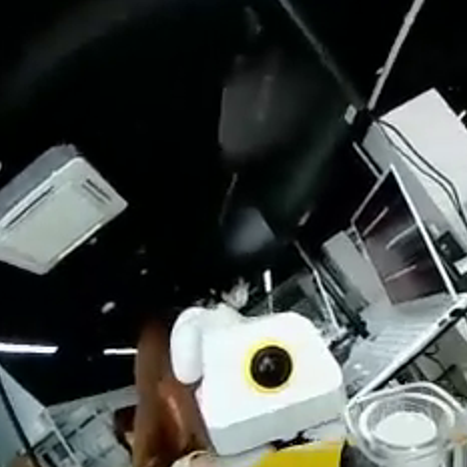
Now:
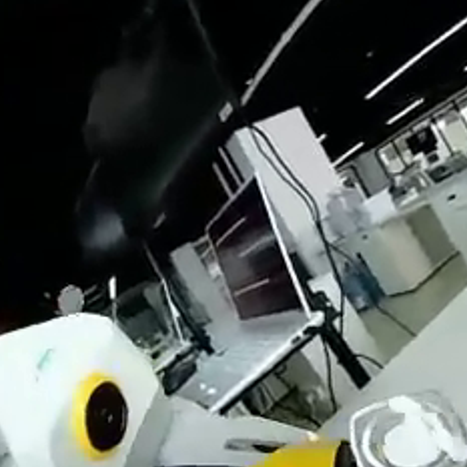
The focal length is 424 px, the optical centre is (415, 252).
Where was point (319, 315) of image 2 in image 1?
[465, 297]
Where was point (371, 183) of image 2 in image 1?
out of view
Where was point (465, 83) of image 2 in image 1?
out of view
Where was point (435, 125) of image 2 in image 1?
out of view
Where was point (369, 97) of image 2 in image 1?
out of view
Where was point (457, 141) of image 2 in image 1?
out of view
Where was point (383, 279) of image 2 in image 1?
out of view
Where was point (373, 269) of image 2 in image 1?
out of view
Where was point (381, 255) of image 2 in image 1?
out of view
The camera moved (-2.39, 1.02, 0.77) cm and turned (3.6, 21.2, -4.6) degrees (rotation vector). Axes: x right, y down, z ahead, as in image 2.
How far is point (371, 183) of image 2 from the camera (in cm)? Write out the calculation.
Match in image 1: out of view, so can't triangulate
Depth by eye ≈ 509.6 cm
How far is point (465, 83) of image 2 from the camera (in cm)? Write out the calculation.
Match in image 1: out of view, so can't triangulate
Depth by eye ≈ 493.7 cm
